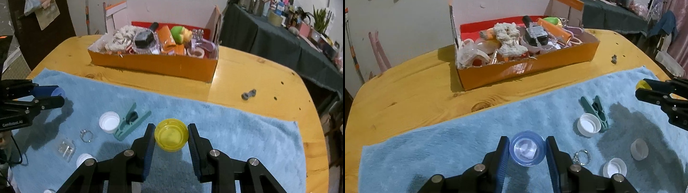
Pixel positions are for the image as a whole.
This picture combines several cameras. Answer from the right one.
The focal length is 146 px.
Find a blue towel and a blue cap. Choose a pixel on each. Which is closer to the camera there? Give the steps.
Blue towel: at (455, 135), depth ~ 16.5 cm
Blue cap: at (527, 149), depth ~ 12.0 cm
Comparison: 12.0 < 16.5
Closer: blue cap
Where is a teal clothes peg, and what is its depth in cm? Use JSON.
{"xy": [595, 108], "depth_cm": 19.7}
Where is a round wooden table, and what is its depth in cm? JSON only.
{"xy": [407, 92], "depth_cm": 20.6}
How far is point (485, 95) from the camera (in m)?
0.216
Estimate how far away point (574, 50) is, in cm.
23.5
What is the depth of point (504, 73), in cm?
21.8
